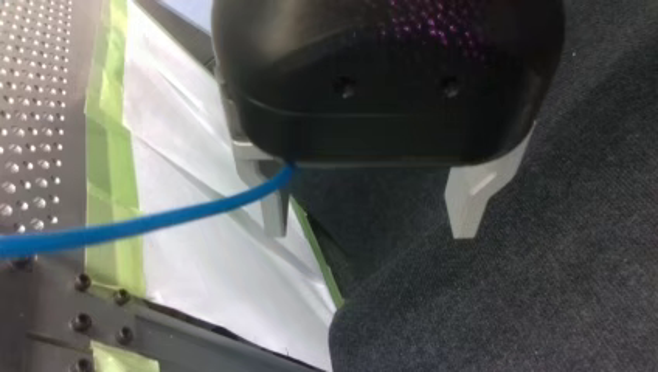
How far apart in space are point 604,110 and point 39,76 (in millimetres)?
591

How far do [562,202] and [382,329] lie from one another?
0.839ft

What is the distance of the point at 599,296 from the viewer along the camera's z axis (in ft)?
1.517

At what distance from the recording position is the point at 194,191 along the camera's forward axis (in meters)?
0.525

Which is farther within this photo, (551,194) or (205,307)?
(551,194)

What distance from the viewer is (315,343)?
565mm

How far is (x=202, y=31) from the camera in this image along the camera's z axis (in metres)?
0.900

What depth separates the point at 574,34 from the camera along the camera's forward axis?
709 millimetres

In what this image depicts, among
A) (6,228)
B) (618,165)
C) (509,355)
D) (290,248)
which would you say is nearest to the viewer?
(6,228)

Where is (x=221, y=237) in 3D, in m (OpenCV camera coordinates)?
(-0.123, 0.040, 0.512)

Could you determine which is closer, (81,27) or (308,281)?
(81,27)

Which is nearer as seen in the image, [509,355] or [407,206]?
[509,355]

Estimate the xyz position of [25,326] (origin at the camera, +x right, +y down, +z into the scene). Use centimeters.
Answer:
(-15.7, 6.4, 24.0)

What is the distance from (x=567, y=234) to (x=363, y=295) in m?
0.268

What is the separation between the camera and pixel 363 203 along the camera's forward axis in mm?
866

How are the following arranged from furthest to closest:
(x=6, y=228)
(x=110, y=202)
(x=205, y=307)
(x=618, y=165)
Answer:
(x=618, y=165) > (x=205, y=307) > (x=110, y=202) > (x=6, y=228)

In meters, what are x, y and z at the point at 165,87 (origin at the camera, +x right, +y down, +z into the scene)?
(-0.241, -0.161, 0.674)

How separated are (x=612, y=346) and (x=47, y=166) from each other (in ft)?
1.622

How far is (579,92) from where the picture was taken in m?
0.614

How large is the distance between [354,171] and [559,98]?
1.177ft

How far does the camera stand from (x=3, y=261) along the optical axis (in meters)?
0.250

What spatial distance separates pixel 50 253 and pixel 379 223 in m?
0.609

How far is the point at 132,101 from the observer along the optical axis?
1.750ft
